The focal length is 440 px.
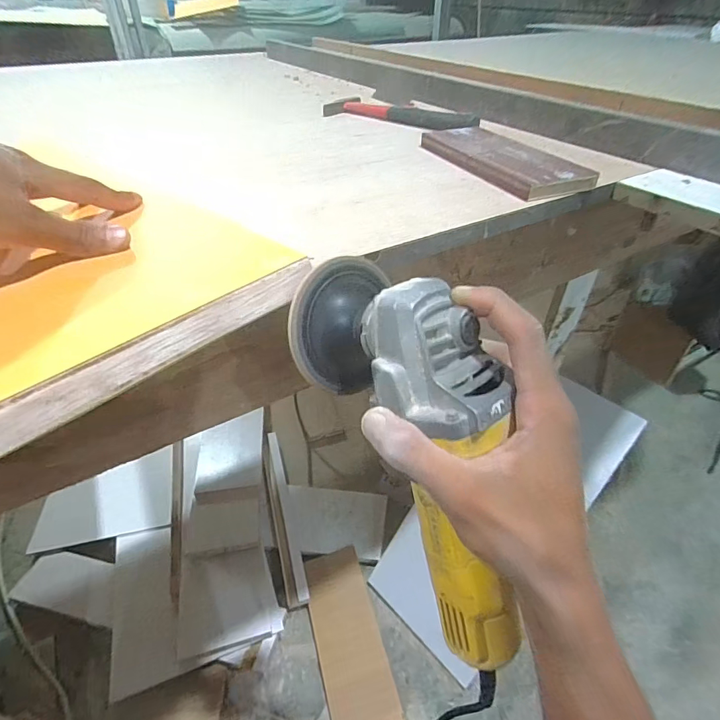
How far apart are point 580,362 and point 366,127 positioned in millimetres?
1193

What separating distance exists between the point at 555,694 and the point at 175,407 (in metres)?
0.35

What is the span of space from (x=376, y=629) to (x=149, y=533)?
0.53m

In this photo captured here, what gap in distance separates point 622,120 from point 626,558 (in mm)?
889

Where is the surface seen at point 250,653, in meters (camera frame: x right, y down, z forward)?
(-0.196, 0.524, 0.790)

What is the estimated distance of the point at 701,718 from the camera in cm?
75.5

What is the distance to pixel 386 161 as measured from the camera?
1.619ft

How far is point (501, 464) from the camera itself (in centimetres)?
21.9

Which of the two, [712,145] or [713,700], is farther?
[713,700]

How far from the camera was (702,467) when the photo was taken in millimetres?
1137

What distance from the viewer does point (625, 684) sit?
0.22 m

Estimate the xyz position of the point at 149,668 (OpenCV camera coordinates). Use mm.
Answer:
(-363, 530, 761)

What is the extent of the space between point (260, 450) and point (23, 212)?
93.0 centimetres

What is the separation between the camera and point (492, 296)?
22.8cm

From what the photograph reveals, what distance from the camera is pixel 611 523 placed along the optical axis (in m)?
1.01

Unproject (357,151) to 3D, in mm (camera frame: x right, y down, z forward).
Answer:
(-3, -248, 525)

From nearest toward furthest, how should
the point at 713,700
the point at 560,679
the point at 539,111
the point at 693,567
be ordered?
the point at 560,679 < the point at 539,111 < the point at 713,700 < the point at 693,567

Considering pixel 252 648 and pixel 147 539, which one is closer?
pixel 252 648

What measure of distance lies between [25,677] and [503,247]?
1079mm

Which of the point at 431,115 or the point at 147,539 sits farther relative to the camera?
the point at 147,539

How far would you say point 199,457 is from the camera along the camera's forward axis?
3.688ft

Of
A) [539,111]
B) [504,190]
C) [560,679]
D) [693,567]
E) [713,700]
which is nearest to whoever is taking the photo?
[560,679]

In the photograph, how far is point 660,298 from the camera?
48.98 inches
